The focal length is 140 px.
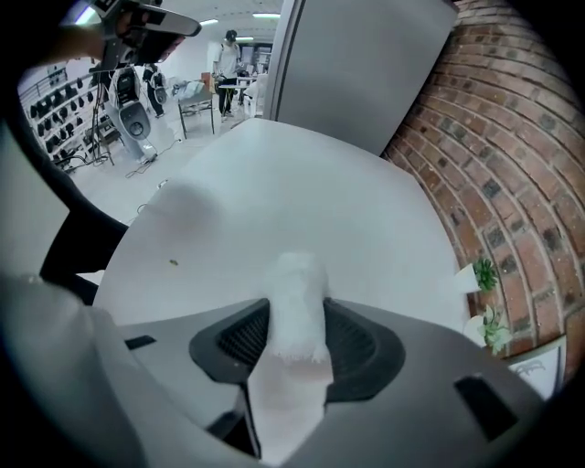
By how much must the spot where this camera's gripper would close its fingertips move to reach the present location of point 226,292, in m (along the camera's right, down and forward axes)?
(-0.057, 0.002, 0.007)

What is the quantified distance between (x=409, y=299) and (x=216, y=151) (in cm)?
40.3

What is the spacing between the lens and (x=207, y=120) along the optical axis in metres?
1.965

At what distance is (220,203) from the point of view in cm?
16.3

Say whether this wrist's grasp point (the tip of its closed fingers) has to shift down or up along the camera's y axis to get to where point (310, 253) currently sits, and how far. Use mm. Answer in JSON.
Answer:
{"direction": "up", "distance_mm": 29}

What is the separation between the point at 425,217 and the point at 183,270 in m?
0.472

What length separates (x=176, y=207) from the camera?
142mm

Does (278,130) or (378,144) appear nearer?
(278,130)

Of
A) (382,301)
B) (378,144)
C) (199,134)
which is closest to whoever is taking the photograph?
(382,301)

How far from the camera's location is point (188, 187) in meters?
0.162

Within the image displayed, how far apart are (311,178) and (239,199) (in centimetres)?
12.6

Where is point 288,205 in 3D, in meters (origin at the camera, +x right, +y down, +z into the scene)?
(-0.011, -0.037, 0.186)

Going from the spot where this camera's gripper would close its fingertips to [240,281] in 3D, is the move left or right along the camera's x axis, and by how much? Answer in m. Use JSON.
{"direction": "left", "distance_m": 0.046}

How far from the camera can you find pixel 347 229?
0.188 meters

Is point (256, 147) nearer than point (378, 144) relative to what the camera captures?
Yes

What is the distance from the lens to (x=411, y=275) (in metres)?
0.172

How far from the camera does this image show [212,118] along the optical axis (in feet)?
5.339

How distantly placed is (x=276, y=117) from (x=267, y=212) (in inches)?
20.65

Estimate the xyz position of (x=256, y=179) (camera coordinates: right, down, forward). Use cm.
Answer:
(-6.1, -8.0, 20.1)

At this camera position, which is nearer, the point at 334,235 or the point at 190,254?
the point at 190,254

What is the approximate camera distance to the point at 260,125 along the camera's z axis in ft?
1.064

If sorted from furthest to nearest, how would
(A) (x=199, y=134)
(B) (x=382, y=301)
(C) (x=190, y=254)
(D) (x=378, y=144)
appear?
(A) (x=199, y=134) > (D) (x=378, y=144) > (B) (x=382, y=301) > (C) (x=190, y=254)

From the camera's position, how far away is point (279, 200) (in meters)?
0.187

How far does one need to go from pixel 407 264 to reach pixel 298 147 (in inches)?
12.40

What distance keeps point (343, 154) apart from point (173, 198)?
0.370 metres

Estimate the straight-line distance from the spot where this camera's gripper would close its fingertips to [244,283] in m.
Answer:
0.045

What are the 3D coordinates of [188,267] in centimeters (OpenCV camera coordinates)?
(-10.5, 3.4, 11.4)
